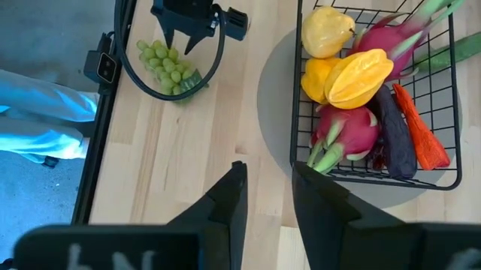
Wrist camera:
lateral delta fingertips to the pink dragon fruit
Answer in m. Round it.

That's 0.15 m right.

lateral delta fingertips to the carrot
Answer in m. Round it.

That's 0.25 m right.

lateral delta fingertips to the yellow starfruit
Answer in m. Round it.

That's 0.16 m right.

lateral delta fingertips to the dark eggplant
Answer in m. Round it.

That's 0.22 m right.

lateral delta fingertips to the lemon
Answer in m. Round it.

That's 0.13 m right.

I'd like the distance from the camera to the pink dragon fruit. Answer in m. Round it.

Looks like 0.35 m.

How far forward must the end effector still travel before its fingertips draw even with the lemon? Answer in m. Round it.

0.31 m or so.

